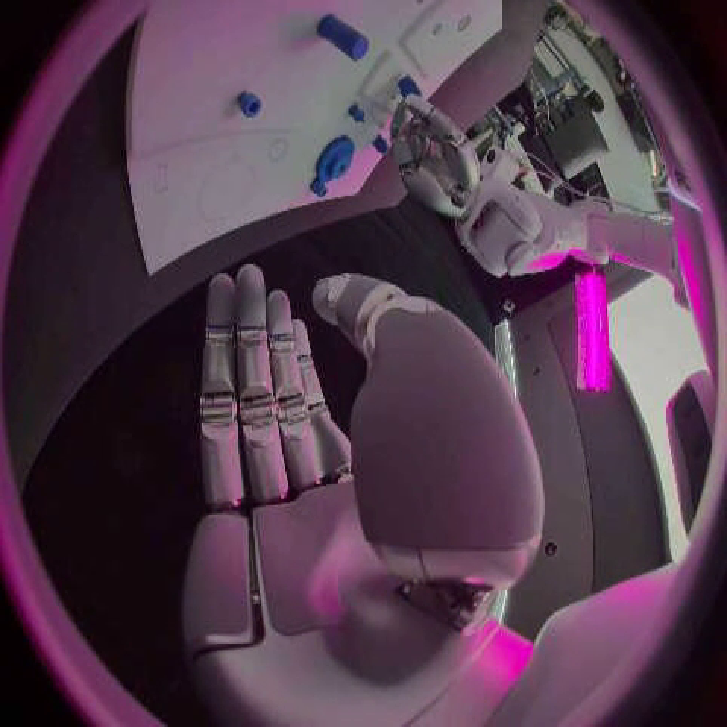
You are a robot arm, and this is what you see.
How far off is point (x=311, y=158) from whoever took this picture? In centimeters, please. Around 20.0 centimeters.
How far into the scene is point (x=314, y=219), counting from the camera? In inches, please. I'd estimate 14.0 inches.
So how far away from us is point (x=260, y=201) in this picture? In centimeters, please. About 19.4 centimeters.
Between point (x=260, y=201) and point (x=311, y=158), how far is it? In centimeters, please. Around 7.7 centimeters.
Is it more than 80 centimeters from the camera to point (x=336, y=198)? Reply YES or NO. NO.
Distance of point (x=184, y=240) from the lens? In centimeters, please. Somewhere near 13.8 centimeters.
